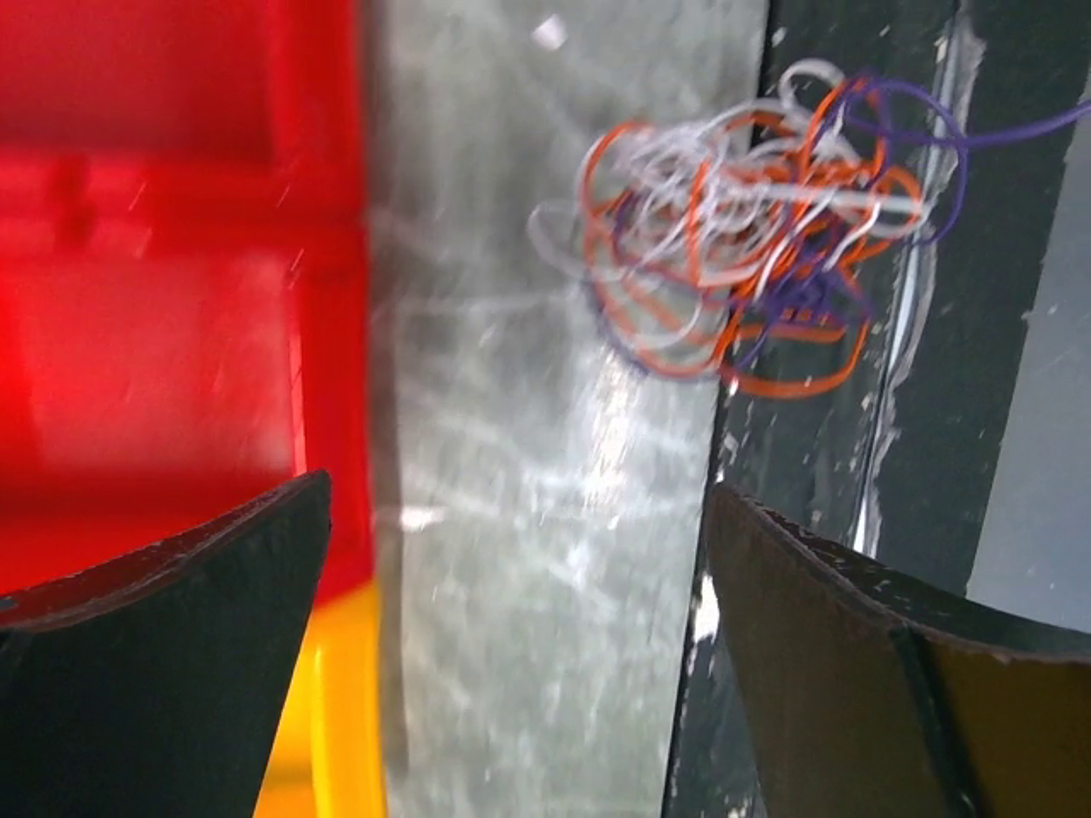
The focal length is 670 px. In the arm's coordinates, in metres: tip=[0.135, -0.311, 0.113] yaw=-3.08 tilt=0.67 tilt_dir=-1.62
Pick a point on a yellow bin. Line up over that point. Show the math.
Yellow bin: at (324, 774)
Where the gripper would land: (506, 401)
Offset right in the picture ≈ -0.065 m
Offset up in the picture ≈ -0.125 m
Picture right, in the arm's axes = (cos(yaw), sin(yaw)) = (cos(-3.08), sin(-3.08)) = (-0.998, -0.062)
Picture up, in the arm's axes = (-sin(yaw), cos(yaw)) = (0.062, -0.998)
Move = offset right × picture right + offset up × picture up = -0.065 × (-0.998, -0.062) + (-0.125) × (0.062, -0.998) = (0.057, 0.129) m
New position = tip + move = (0.135, -0.311) + (0.057, 0.129) = (0.192, -0.182) m
Distance to move = √(0.057² + 0.129²) = 0.141 m
Lined up to begin with (within 0.02 m)? 0.141 ≥ 0.02, so no
